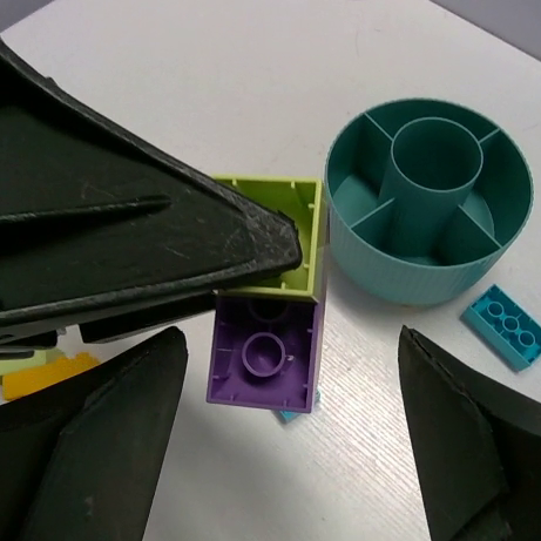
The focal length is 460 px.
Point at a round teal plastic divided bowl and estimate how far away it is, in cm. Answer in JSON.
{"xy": [404, 276], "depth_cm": 31.9}
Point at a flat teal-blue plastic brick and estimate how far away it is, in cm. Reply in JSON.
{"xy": [506, 328], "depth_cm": 37.4}
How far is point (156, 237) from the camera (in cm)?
11.1
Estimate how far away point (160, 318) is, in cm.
16.0
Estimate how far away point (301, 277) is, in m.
0.132
